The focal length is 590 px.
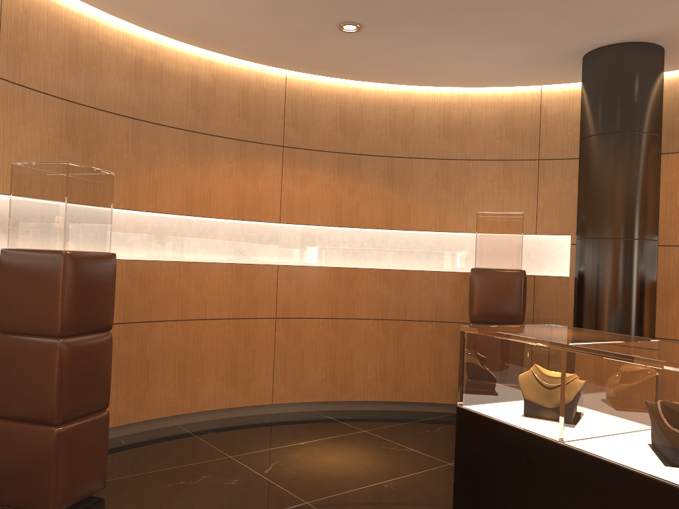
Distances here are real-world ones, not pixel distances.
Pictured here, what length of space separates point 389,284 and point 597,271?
2.04 m

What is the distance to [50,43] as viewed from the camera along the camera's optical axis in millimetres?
4153

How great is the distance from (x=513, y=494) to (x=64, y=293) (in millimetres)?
2513

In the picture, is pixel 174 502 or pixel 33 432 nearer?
pixel 33 432

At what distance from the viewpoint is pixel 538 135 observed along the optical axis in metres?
5.85

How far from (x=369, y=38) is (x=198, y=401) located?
3447 millimetres

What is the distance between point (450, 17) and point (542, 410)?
10.1ft

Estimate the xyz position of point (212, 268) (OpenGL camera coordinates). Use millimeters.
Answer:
(-1152, -129, -5333)

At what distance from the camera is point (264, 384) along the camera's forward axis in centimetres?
563

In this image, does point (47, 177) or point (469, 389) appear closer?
point (469, 389)

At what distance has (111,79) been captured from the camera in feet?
15.1

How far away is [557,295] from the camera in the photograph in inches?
226

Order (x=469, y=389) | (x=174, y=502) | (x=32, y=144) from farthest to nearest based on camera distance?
(x=32, y=144)
(x=174, y=502)
(x=469, y=389)

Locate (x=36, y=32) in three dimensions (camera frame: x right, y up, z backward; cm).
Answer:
(-209, 153, -405)

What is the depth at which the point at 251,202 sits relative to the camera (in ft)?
18.2

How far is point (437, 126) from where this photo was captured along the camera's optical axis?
6.03 metres

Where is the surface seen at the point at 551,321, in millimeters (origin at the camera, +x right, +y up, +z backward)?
(2073, -659, -5755)

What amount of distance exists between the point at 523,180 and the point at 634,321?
6.19ft

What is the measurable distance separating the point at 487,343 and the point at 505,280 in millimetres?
2630

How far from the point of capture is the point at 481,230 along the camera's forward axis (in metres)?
5.20

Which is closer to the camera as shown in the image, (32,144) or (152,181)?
(32,144)

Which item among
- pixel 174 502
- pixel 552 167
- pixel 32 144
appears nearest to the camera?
pixel 174 502

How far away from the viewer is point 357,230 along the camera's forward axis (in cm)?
595
